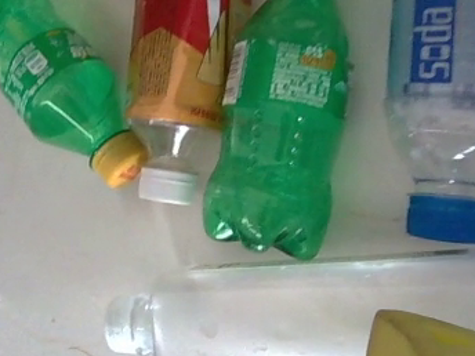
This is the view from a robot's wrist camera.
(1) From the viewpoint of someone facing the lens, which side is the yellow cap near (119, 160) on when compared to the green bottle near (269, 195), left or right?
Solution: right
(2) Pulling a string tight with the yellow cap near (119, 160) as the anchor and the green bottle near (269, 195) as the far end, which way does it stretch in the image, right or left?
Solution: right
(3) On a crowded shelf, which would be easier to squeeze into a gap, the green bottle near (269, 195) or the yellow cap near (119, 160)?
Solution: the yellow cap
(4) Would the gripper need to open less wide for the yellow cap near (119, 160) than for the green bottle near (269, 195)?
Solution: yes
